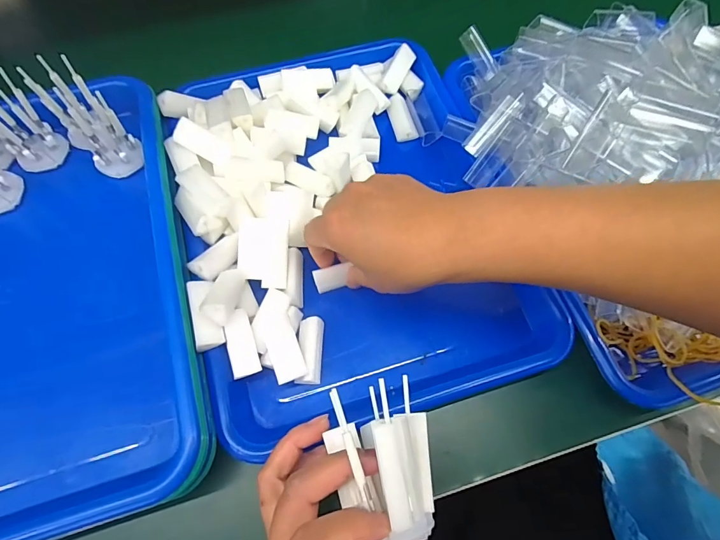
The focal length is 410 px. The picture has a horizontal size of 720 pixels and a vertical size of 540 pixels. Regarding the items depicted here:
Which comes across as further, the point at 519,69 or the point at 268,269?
the point at 519,69

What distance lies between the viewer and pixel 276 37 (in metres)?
1.02

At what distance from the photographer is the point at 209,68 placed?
3.210 feet

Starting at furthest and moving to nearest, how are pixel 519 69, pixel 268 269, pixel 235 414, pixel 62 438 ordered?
pixel 62 438 > pixel 519 69 > pixel 268 269 > pixel 235 414

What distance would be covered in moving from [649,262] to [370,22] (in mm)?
1006

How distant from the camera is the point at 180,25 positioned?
0.91m

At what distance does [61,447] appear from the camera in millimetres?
388

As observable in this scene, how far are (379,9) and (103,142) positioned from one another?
2.837 ft

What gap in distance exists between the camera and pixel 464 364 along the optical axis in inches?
11.71

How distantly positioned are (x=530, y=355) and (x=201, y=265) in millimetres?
242

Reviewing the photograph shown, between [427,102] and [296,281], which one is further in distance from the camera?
[427,102]

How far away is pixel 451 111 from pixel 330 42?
81.4cm

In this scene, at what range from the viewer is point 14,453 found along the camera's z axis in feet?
1.16

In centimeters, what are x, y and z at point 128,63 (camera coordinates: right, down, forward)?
(-50.3, -45.0, 88.8)

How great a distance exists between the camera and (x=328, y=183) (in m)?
0.34

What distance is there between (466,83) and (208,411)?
0.34 m

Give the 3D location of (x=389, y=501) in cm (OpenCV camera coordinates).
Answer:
(1.3, 10.4, 18.3)

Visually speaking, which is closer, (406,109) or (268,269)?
(268,269)

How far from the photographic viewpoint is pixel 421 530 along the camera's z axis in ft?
0.62

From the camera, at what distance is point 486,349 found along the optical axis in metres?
0.30

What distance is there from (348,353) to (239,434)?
0.300ft

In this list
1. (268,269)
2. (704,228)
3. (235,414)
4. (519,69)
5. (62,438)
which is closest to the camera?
(704,228)

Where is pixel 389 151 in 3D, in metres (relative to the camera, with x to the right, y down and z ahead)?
(0.028, -0.111, 0.383)
